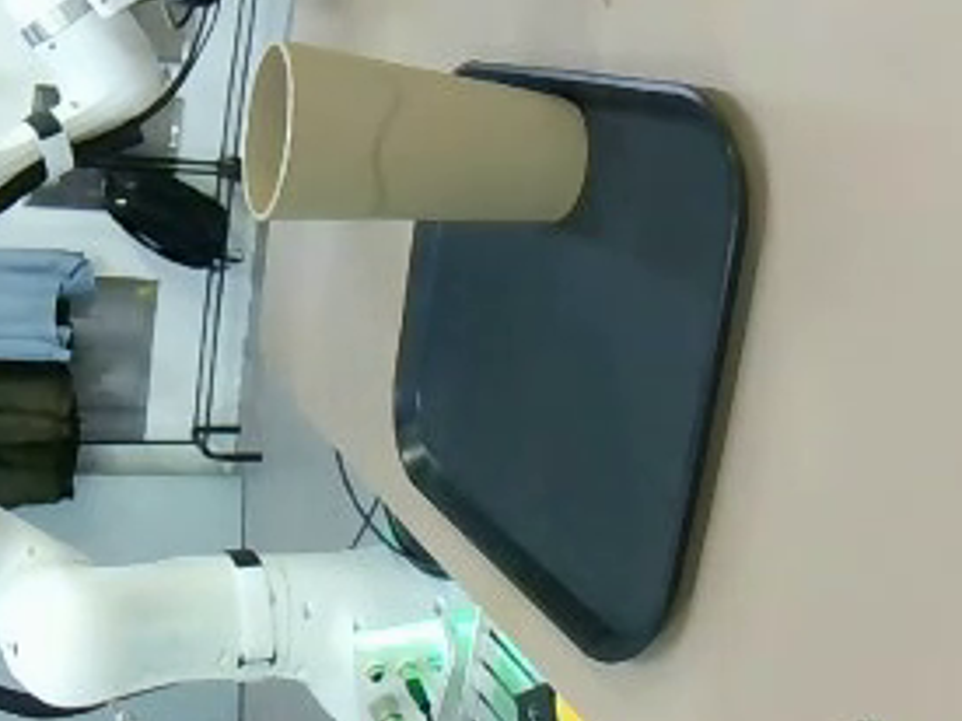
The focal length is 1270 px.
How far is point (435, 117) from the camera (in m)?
0.579
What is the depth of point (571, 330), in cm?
63.5
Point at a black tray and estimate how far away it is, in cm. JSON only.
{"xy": [561, 358], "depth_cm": 64.5}
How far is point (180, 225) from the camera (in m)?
4.288
